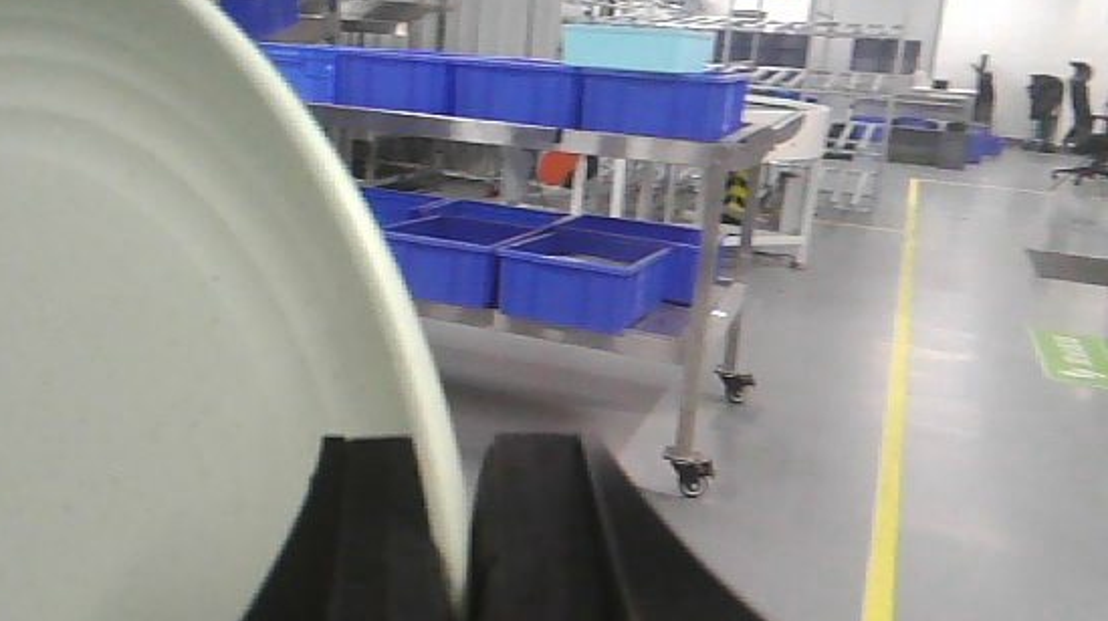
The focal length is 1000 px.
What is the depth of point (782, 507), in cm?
239.4
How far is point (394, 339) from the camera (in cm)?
11.6
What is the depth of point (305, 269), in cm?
14.1
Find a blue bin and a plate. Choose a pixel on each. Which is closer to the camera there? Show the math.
Blue bin: pixel (568, 277), depth ≈ 221.2 cm
Plate: pixel (109, 291), depth ≈ 16.2 cm
Depths: 16.2 < 221.2
Closer to the camera: plate
